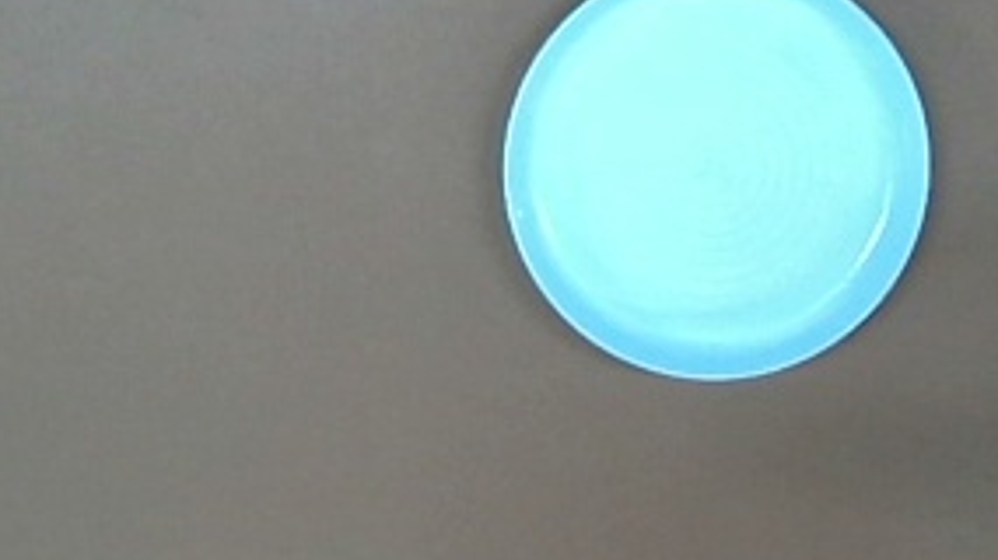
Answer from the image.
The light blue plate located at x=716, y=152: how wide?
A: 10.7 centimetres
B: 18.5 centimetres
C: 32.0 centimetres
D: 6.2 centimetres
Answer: B
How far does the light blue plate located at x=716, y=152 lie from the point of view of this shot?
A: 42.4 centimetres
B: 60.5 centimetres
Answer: B
